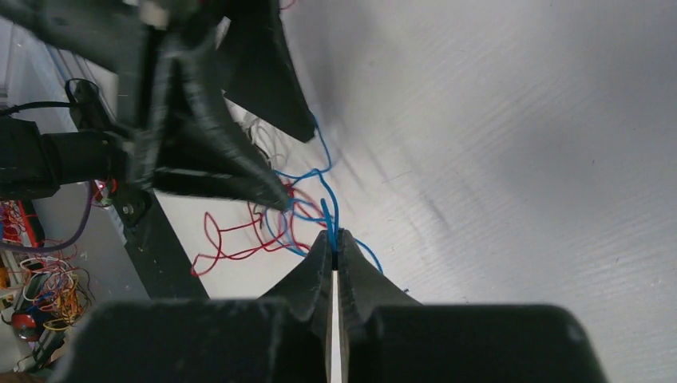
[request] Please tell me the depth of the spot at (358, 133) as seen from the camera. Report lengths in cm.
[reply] 24.5
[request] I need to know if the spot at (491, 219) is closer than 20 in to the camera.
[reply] yes
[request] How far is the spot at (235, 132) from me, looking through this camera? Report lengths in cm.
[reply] 16.2
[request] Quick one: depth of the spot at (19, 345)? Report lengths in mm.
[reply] 862
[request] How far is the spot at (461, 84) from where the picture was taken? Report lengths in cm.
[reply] 20.1
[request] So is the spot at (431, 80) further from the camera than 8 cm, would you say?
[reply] yes
